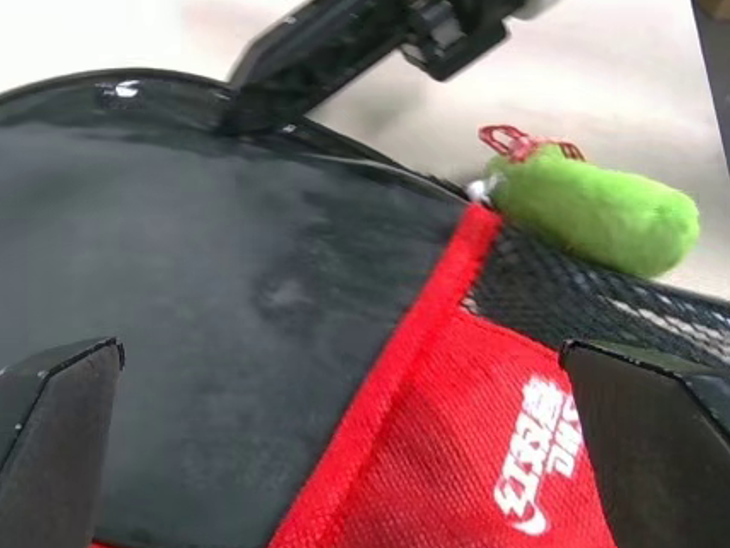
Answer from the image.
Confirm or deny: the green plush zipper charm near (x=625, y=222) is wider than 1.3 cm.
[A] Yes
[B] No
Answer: [A] Yes
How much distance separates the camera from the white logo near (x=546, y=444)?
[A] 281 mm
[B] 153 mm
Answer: [B] 153 mm
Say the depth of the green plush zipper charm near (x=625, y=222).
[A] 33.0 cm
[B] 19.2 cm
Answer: [B] 19.2 cm
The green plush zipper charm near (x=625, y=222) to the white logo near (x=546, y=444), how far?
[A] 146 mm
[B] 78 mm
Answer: [B] 78 mm
